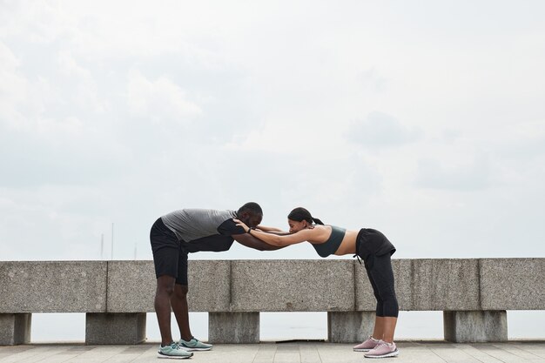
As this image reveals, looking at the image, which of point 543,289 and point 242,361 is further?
point 543,289

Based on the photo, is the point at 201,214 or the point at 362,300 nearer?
the point at 201,214

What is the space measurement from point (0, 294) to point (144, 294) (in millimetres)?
1846

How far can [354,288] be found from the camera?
8.87 metres

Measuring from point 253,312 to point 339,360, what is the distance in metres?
2.11

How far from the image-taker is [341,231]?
7.32m

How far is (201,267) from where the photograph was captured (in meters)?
8.94

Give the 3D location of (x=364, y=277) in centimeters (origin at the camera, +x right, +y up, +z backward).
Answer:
(114, -119, -887)

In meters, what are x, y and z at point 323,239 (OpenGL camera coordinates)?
(0.51, -0.59, -7.17)

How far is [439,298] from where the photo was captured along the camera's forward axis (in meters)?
8.93

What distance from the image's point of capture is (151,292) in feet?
29.1

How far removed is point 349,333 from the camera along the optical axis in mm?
8898

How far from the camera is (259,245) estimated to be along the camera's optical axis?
6949 millimetres

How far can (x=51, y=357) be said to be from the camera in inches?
302

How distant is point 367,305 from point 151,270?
107 inches

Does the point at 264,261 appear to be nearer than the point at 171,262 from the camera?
No

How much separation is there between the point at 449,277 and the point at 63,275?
4.85 metres

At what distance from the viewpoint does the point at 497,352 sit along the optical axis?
7.91 metres

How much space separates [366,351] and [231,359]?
1.55 m

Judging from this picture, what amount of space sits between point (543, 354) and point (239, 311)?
351cm

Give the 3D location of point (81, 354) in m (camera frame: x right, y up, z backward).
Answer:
(-2.10, -1.91, -7.84)
